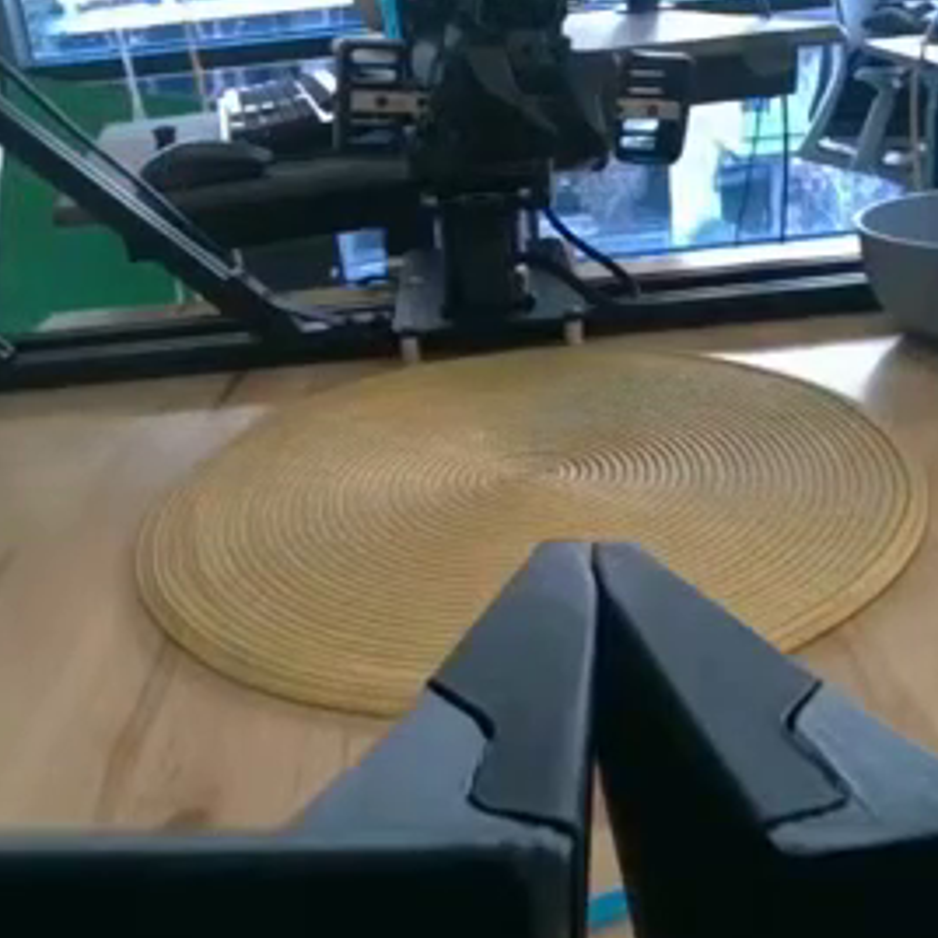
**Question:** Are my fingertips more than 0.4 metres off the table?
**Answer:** No

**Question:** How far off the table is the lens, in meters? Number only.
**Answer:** 0.245

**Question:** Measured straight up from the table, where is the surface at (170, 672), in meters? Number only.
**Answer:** 0.000

